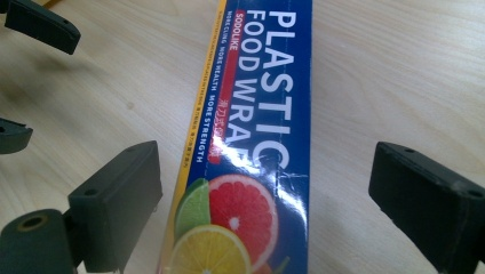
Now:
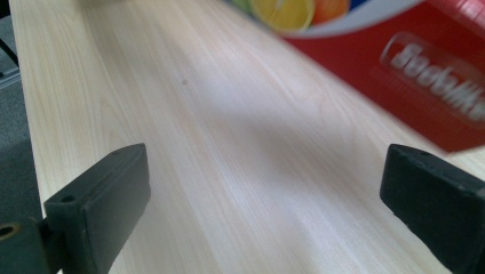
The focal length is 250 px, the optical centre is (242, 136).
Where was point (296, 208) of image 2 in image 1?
[341, 207]
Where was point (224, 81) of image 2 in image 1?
[181, 85]
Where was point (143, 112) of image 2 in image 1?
[89, 164]
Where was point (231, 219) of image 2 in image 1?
hidden
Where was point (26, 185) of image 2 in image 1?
out of view
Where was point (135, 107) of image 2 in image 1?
[75, 162]
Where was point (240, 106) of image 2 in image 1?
hidden
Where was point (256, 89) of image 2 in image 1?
hidden
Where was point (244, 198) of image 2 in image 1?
hidden
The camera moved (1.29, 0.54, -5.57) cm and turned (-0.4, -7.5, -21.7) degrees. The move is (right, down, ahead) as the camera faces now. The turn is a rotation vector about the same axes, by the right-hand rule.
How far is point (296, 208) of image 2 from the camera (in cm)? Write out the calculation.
Match in image 1: (341, 207)
Lens distortion: small
With the camera's turn undone = (341, 207) rotated by (0.4, 7.5, 21.7) degrees = (344, 249)
Shift in x = 344 - 296 = 48 px
Pixels from centre = 344 - 242 = 102 px
Depth = (focal length * move right - pixels from centre * move ahead) / shift = (250 * 1.29 - 102 * (-5.57)) / 48 = (322.5 - (-568.14)) / 48 = 890.64 / 48 = 18.6 cm
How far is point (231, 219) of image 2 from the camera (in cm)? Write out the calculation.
Match in image 1: hidden, so can't triangulate
Estimated depth ≈ 18.4 cm
